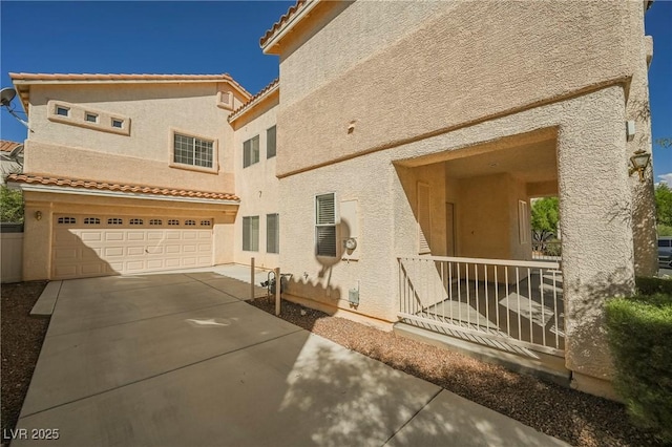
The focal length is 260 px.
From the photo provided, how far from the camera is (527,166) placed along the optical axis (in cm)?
675

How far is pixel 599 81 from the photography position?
2.96 metres

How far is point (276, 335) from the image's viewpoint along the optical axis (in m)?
4.95

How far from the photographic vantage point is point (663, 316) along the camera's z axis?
2.22 metres

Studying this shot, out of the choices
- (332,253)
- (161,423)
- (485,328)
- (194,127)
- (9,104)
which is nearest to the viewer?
(161,423)

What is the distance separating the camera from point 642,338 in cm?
226

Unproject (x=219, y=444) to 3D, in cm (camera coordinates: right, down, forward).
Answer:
(-107, 203, 243)

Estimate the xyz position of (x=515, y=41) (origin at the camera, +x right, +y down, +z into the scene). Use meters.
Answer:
(2.45, -2.49, 3.62)

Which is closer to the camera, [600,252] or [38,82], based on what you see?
[600,252]

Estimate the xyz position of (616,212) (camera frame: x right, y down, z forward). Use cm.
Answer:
(301, -12, 283)

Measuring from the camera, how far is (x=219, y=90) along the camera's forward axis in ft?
47.2

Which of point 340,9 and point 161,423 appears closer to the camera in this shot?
point 161,423

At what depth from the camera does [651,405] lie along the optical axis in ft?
7.24

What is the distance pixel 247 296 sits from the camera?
7.68 m

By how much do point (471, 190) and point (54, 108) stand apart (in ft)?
51.7

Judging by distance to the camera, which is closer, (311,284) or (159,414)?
(159,414)

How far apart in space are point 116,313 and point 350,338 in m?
5.59

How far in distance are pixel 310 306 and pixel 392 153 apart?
4099mm

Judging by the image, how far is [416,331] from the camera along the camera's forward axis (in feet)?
15.1

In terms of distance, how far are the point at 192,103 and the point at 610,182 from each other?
15924 mm

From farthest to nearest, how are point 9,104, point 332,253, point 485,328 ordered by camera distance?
point 9,104
point 332,253
point 485,328

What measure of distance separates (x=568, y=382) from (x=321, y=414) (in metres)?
2.93

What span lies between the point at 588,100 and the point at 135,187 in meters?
14.0
